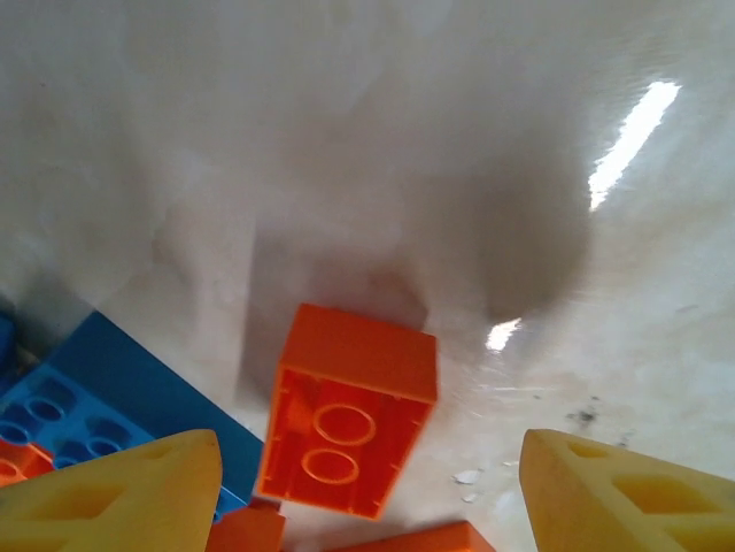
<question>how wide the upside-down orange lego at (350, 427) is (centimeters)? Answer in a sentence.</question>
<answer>The upside-down orange lego at (350, 427) measures 3.1 centimeters across.</answer>
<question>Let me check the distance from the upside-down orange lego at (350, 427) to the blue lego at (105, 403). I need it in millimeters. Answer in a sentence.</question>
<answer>The upside-down orange lego at (350, 427) and the blue lego at (105, 403) are 58 millimeters apart.</answer>
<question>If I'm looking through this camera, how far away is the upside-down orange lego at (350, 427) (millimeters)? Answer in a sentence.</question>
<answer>The upside-down orange lego at (350, 427) has a depth from the camera of 98 millimeters.</answer>
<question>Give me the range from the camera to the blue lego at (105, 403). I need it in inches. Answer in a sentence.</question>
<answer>Along the camera's viewing axis, the blue lego at (105, 403) is 4.1 inches out.</answer>
